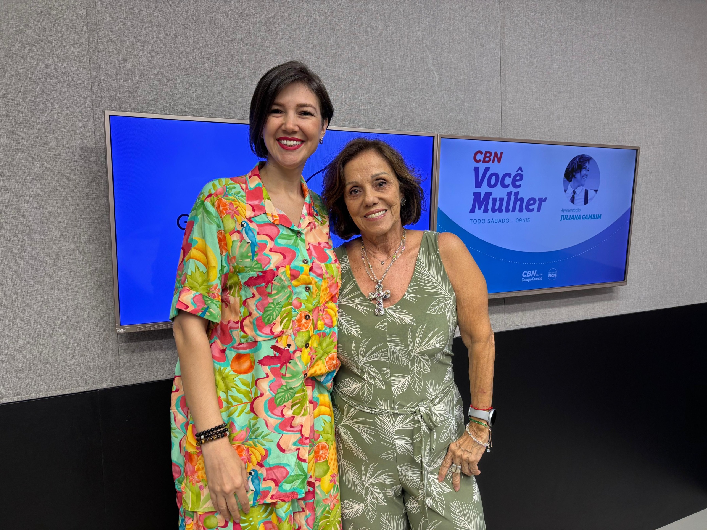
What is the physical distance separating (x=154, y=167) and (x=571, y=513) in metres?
2.81

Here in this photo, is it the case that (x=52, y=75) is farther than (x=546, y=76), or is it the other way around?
(x=546, y=76)

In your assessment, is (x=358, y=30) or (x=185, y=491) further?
(x=358, y=30)

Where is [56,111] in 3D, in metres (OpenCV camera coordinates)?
(-0.97, -0.50, 1.65)

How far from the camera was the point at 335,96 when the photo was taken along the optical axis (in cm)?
212

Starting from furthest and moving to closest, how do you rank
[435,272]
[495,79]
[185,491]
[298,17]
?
[495,79], [298,17], [435,272], [185,491]

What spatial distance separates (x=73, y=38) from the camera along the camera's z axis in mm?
1658

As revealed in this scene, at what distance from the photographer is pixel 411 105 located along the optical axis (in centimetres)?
228

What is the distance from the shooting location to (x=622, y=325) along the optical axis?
293 cm

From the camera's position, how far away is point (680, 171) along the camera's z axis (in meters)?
3.10

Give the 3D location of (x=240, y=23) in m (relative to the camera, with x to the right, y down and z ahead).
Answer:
(-0.42, -0.91, 1.91)

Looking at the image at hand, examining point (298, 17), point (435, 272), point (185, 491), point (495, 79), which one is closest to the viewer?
point (185, 491)

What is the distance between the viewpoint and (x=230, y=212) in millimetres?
1176

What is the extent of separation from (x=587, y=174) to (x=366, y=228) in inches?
68.5

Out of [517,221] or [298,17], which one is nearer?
[298,17]

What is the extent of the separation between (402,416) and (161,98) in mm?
1360

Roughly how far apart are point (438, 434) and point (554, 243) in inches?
61.0

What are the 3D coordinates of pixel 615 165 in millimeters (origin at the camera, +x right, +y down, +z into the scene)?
(1415, -539, 2730)

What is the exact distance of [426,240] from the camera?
1499 mm

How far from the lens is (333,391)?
1485 mm

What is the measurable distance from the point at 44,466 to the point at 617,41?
3352 mm

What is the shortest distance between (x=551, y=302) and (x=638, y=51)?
5.07 feet

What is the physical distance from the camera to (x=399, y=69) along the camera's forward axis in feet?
7.34
